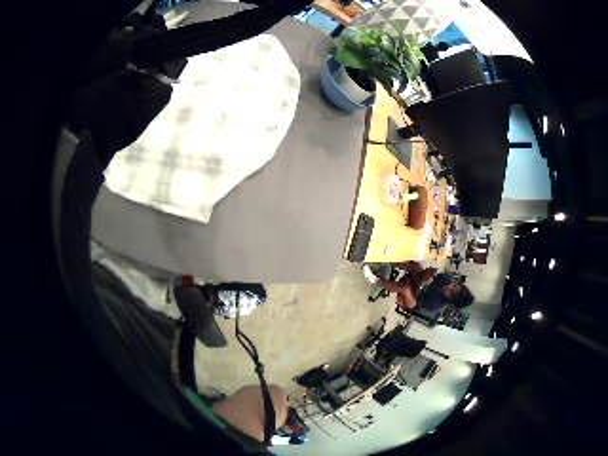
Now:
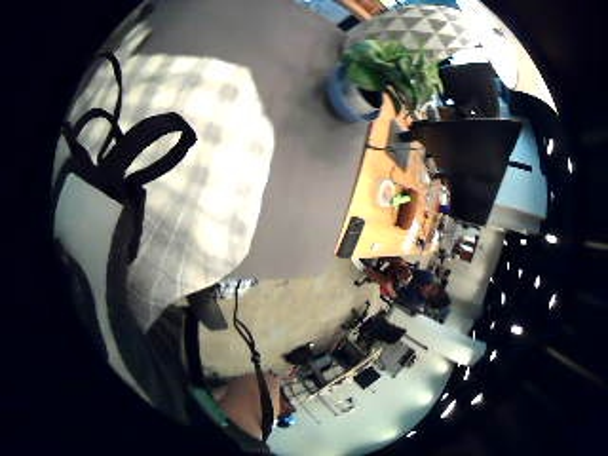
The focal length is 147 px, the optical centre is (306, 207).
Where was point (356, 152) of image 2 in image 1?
[356, 143]
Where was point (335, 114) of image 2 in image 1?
[331, 104]
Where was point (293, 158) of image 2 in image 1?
[294, 144]
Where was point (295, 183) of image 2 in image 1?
[297, 168]
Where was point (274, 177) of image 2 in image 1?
[275, 161]
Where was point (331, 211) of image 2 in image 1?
[337, 201]
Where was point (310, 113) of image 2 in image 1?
[308, 106]
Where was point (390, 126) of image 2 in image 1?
[388, 122]
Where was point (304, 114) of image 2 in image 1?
[303, 107]
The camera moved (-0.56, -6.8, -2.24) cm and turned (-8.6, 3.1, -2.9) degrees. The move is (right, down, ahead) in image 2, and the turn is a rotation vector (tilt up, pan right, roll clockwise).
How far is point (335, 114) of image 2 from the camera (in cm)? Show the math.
In image 1: (331, 104)
Lens distortion: too large to triangulate
Estimated depth ≈ 29.7 cm
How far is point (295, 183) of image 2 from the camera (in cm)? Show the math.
In image 1: (297, 168)
Lens distortion: small
Corrected for the turn = (297, 168) rotated by (8.6, -3.1, 2.9) degrees = (291, 142)
Parallax in y = 142 - 183 = -41 px
Pixels from centre = 142 - 207 = -65 px
Depth = (focal length * move down - pixels from centre * move ahead) / parallax = (147 * (-6.8) - (-65) * (-2.24)) / (-41) = (-999.6 - 145.6) / (-41) = -1145.2 / (-41) = 27.9 cm
